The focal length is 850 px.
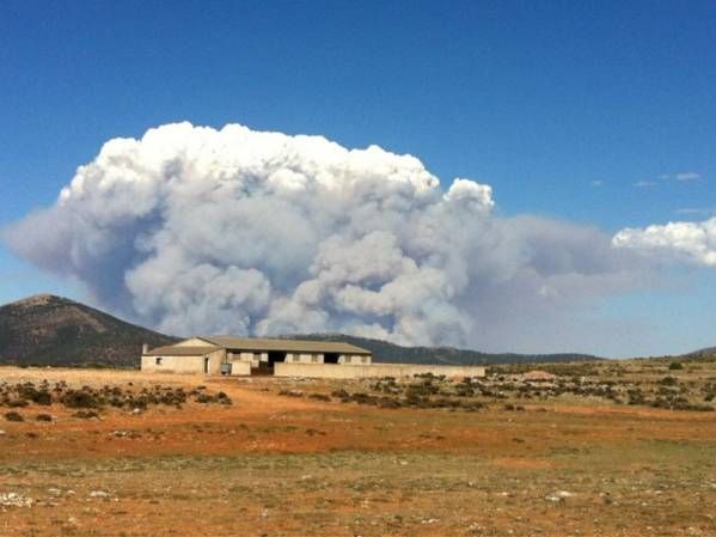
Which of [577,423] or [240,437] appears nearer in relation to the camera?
[240,437]

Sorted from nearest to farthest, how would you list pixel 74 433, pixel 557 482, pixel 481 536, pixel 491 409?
pixel 481 536 < pixel 557 482 < pixel 74 433 < pixel 491 409

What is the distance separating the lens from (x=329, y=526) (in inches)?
771

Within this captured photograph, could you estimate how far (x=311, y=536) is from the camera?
18.4 metres

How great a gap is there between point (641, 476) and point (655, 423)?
24.8 m

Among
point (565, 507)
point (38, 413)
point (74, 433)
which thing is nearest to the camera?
point (565, 507)

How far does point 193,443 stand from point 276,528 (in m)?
21.1

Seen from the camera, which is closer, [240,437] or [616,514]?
[616,514]

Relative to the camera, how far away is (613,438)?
4440 cm

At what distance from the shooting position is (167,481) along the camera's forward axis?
2685 centimetres

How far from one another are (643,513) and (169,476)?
1499cm

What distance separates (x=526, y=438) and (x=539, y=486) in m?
17.1

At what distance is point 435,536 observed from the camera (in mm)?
18717

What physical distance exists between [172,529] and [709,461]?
2491cm

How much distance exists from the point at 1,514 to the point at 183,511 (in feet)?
13.7

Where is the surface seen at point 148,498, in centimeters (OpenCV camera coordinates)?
(-566, 621, 2308)

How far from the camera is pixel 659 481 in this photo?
2874cm

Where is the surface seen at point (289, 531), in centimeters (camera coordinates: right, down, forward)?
(-151, 583, 1891)

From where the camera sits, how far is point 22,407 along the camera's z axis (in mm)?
51201

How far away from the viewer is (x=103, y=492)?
23.9 meters

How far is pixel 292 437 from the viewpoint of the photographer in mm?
42220

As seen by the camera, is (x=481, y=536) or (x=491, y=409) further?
(x=491, y=409)

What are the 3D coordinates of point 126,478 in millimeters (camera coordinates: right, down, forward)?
(-7425, 6740, 27317)
